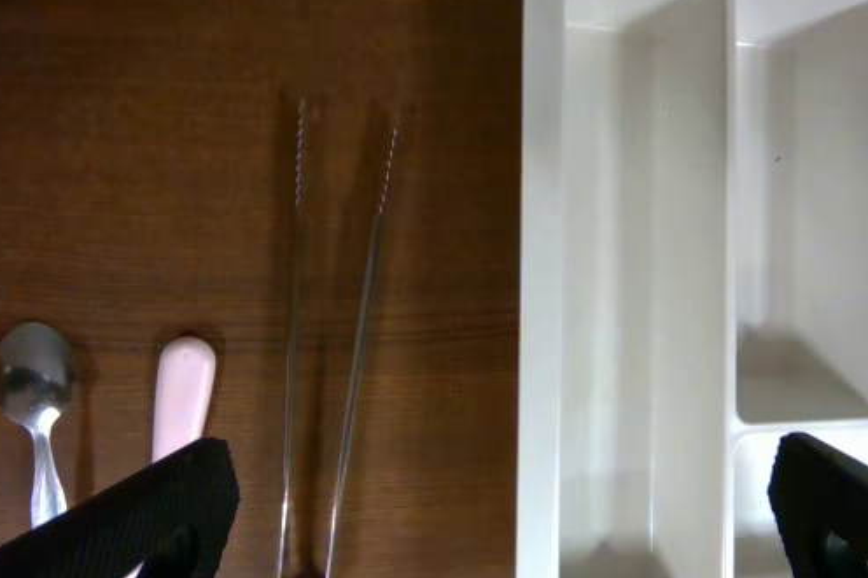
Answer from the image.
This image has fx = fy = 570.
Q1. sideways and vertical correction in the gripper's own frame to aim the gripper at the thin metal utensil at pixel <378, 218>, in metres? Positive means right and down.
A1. (-0.058, 0.023)

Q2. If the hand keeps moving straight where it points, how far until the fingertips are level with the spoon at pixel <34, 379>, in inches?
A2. 4.5

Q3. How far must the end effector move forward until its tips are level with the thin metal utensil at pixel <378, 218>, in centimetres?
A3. 17.3

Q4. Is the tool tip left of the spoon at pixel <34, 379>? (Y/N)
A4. N

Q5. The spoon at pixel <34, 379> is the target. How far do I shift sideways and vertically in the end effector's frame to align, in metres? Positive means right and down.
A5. (-0.192, 0.070)

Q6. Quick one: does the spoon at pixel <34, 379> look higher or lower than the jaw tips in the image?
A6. higher

